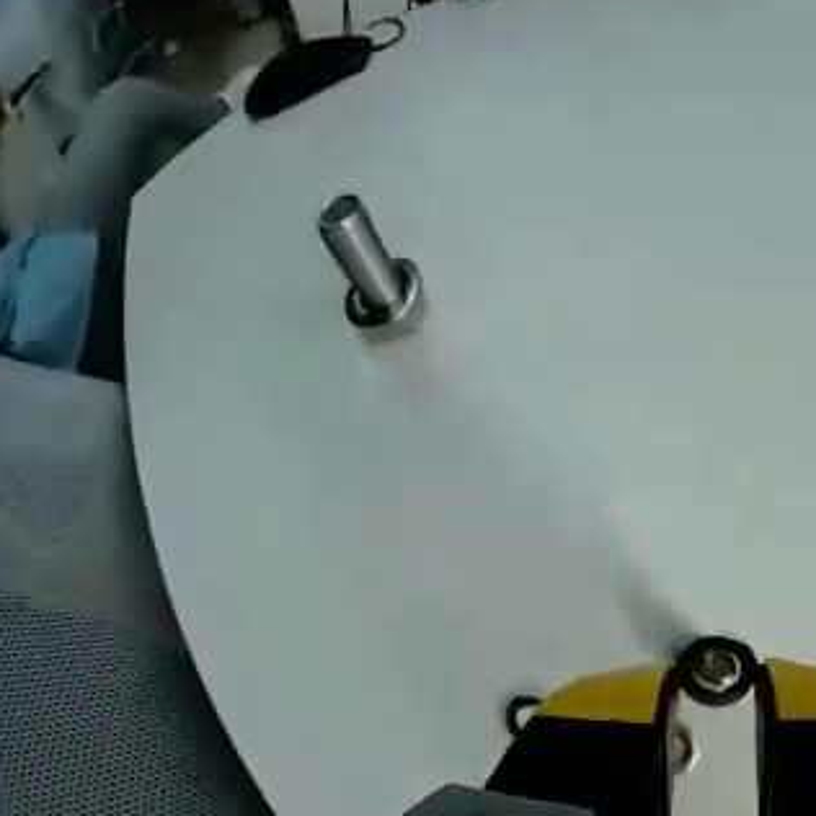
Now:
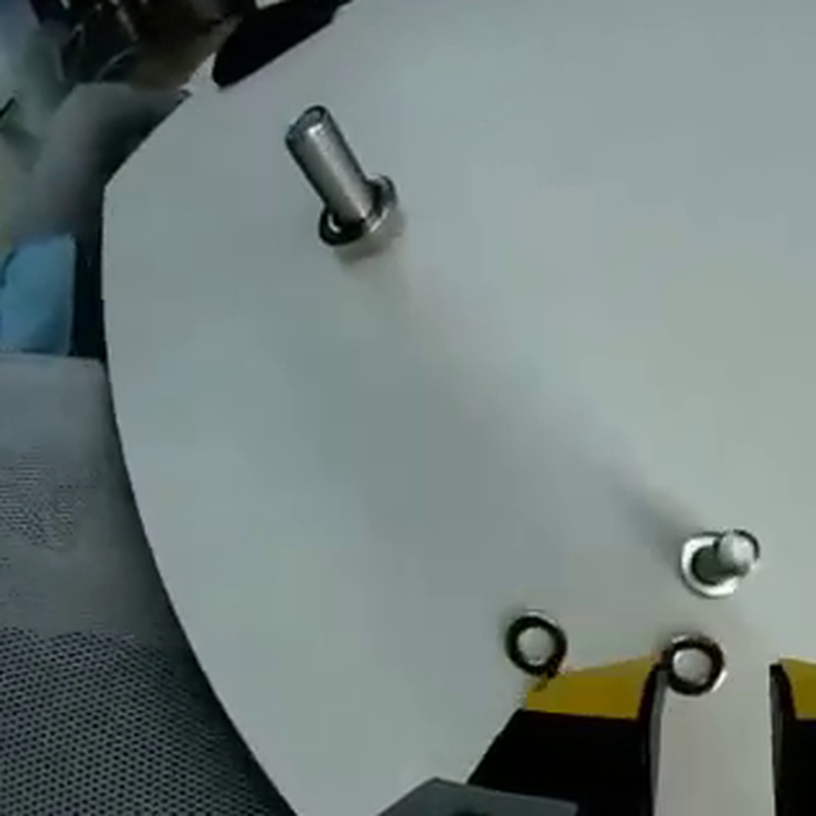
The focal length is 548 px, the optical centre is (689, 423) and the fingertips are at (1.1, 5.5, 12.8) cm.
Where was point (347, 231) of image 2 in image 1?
[373, 313]
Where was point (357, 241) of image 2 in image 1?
[383, 325]
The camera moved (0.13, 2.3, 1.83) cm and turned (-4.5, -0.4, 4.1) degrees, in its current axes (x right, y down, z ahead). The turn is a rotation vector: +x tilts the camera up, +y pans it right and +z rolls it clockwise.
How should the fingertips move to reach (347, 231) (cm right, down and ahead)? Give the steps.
In image 1: (373, 313)
Lens distortion: too large to triangulate
Depth by eye ≈ 17.1 cm
Right of the camera ≈ -13.2 cm
Down from the camera ≈ -7.4 cm
Offset = (right, down, depth) − fingertips = (-13.2, -7.4, 17.1) − (1.1, 5.5, 12.8) = (-14.3, -12.9, 4.3) cm
Would the fingertips close on that exact spot? no
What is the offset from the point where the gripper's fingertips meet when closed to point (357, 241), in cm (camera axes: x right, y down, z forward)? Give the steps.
In image 1: (383, 325)
Lens distortion: too large to triangulate
Depth by eye ≈ 17.1 cm
Right of the camera ≈ -12.6 cm
Down from the camera ≈ -6.9 cm
Offset = (right, down, depth) − fingertips = (-12.6, -6.9, 17.1) − (1.1, 5.5, 12.8) = (-13.7, -12.4, 4.3) cm
Would the fingertips close on that exact spot? no
